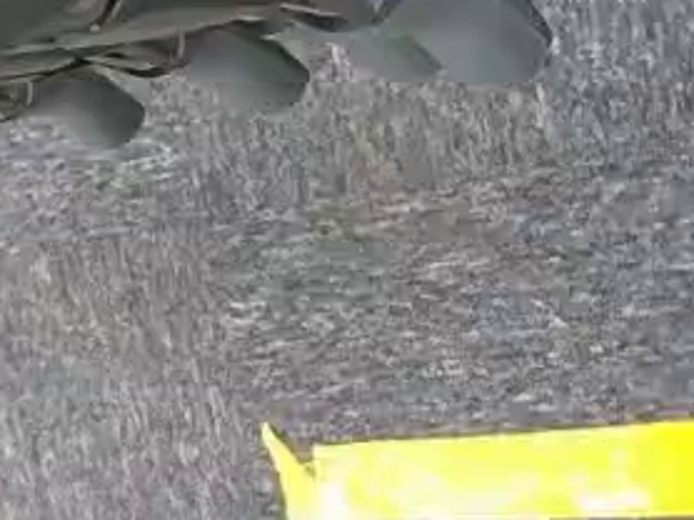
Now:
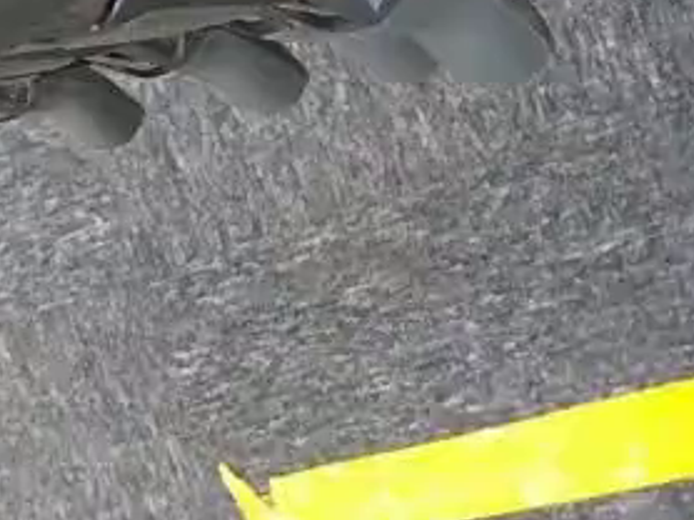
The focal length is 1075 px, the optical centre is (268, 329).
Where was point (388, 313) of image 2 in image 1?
[469, 296]
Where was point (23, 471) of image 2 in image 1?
[48, 397]
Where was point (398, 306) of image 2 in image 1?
[482, 290]
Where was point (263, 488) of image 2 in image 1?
[305, 454]
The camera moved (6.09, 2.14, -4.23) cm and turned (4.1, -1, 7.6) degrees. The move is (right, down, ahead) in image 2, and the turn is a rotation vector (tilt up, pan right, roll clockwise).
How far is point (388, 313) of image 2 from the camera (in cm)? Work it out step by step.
In image 1: (469, 296)
Lens distortion: small
Without the rotation = (469, 296) rotated by (-4.1, 1, -7.6) degrees = (487, 345)
Parallax in x = 487 − 388 = 99 px
Pixels from centre = 487 − 268 = 219 px
Depth = (focal length × move right − pixels from centre × move ahead) / parallax = (1075 × 6.09 − 219 × (-4.23)) / 99 = (6546.75 − (-926.37)) / 99 = 7473.12 / 99 = 75.5 cm
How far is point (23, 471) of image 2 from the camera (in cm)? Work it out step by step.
In image 1: (48, 397)
Lens distortion: small
Without the rotation = (48, 397) rotated by (-4.1, 1, -7.6) degrees = (82, 502)
Parallax in x = 82 − 23 = 59 px
Pixels from centre = 82 − 268 = -186 px
Depth = (focal length × move right − pixels from centre × move ahead) / parallax = (1075 × 6.09 − (-186) × (-4.23)) / 59 = (6546.75 − 786.78) / 59 = 5759.97 / 59 = 97.6 cm
